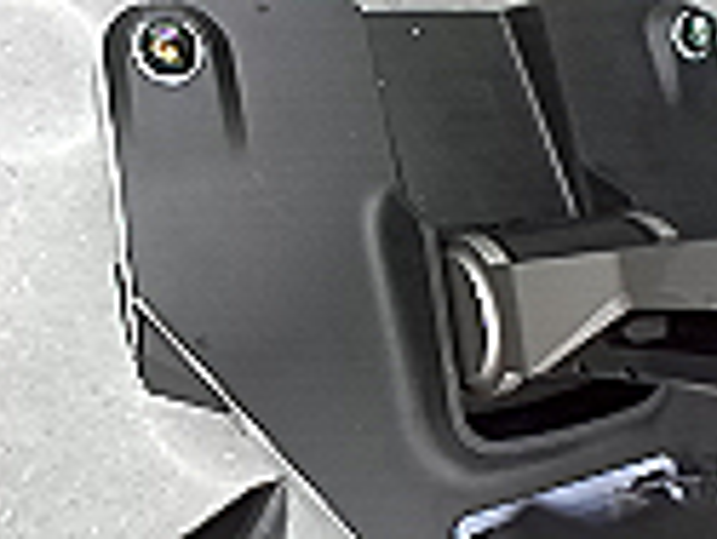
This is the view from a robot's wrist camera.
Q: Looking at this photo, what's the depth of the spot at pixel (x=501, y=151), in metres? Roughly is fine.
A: 0.52m
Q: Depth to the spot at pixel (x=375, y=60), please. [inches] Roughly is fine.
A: 20in
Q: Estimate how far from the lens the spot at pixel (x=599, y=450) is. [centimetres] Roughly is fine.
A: 45cm
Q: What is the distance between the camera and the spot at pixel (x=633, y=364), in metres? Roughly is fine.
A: 0.29m
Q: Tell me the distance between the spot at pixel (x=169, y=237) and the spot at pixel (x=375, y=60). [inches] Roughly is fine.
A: 11in
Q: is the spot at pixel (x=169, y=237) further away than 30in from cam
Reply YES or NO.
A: NO
